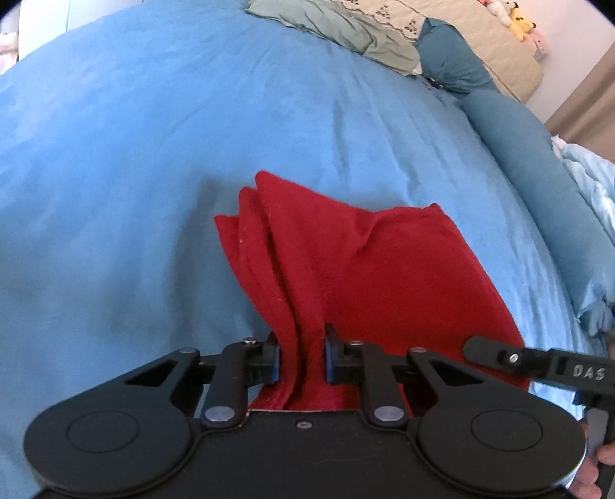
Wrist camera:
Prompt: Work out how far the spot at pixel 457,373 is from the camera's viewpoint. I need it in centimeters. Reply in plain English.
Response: Looks like 8.0cm.

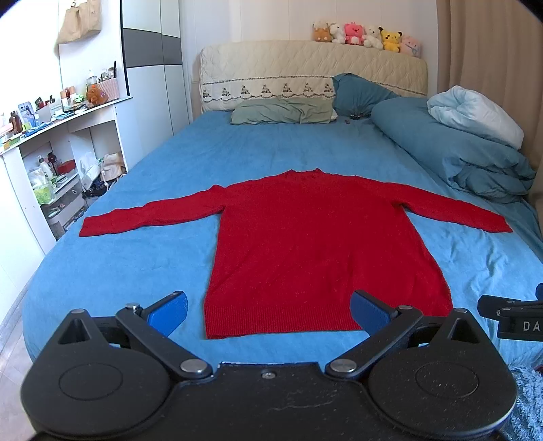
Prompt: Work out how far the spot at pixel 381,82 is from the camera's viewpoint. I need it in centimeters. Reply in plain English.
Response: Looks like 150.3cm.

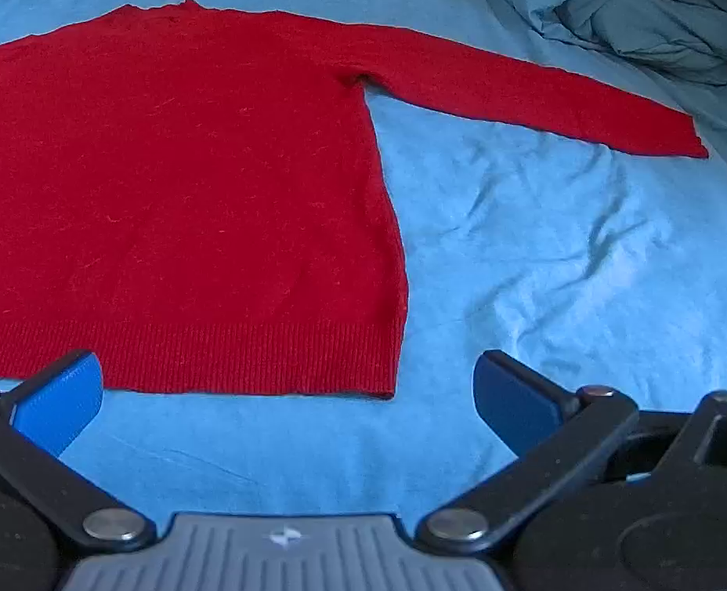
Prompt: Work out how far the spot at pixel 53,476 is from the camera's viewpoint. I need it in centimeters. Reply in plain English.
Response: Looks like 6.4cm.

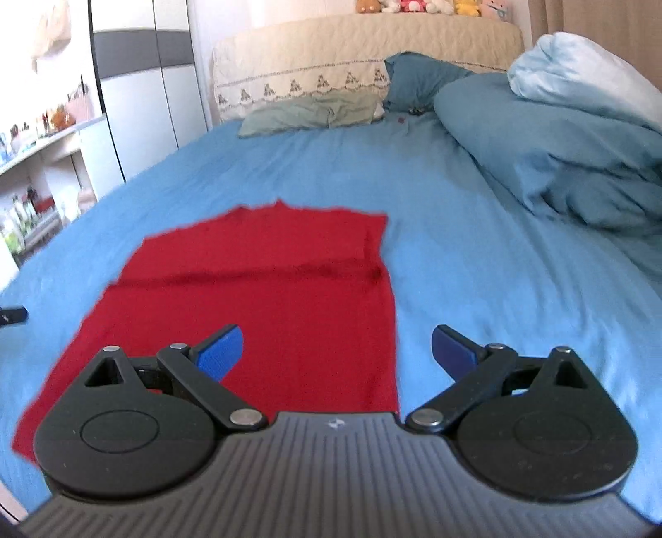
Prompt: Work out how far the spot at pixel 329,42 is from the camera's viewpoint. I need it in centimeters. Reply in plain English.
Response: Looks like 133.1cm.

